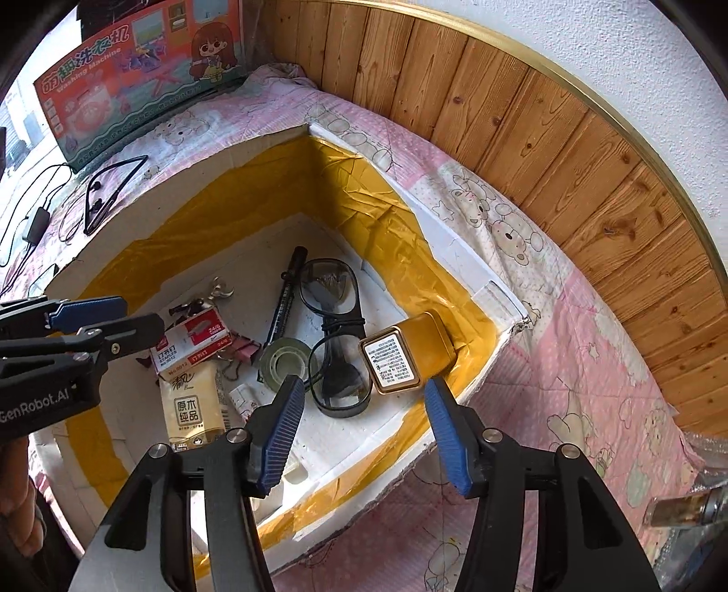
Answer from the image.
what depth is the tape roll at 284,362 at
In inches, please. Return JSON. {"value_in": 8.4}
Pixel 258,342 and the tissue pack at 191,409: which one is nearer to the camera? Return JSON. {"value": "tissue pack at 191,409"}
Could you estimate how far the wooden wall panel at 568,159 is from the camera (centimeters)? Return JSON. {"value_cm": 25.6}
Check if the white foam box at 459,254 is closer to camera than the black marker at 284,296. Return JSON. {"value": true}
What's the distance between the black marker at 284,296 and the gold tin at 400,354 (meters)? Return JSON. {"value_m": 0.115}
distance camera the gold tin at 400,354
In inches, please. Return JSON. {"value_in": 7.5}
